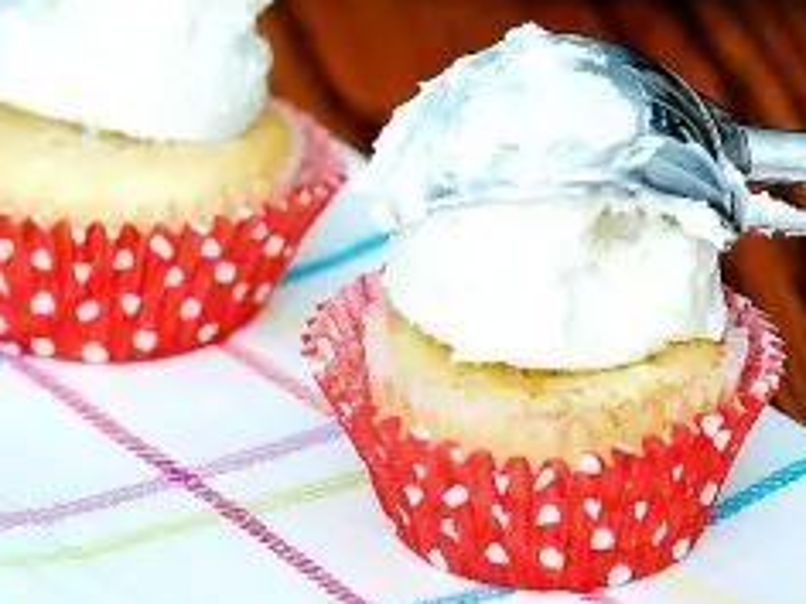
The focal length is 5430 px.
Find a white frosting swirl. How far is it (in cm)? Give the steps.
Pixel: (541, 216)
Opposite edges: (414, 97), (688, 339)
Span in pixels = √((688 − 414)² + (339 − 97)²) = 366 px
Actual span ≈ 5.2 cm
Depth = focal length × actual span ÷ span in pixels = 5430 × 5.2 ÷ 366 = 77.1 cm
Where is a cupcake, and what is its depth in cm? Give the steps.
Pixel: (537, 336)
Opposite edges: (496, 49), (585, 588)
Span in pixels = √((585 − 496)² + (588 − 49)²) = 546 px
Actual span ≈ 7.9 cm
Depth = focal length × actual span ÷ span in pixels = 5430 × 7.9 ÷ 546 = 78.6 cm
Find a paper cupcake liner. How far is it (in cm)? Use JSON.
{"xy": [107, 264], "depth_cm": 84.6}
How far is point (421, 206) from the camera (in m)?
0.779
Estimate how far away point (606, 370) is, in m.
0.786
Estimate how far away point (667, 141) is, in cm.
78.1
